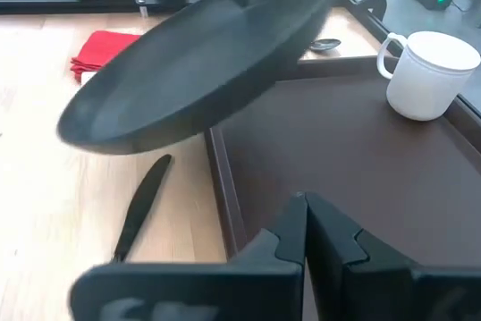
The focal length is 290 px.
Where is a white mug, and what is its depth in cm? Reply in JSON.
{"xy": [439, 61], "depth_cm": 33.8}
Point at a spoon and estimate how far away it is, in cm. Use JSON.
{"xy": [322, 45], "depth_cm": 49.8}
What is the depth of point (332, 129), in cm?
37.3
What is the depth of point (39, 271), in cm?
23.0
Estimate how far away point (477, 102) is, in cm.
200.2
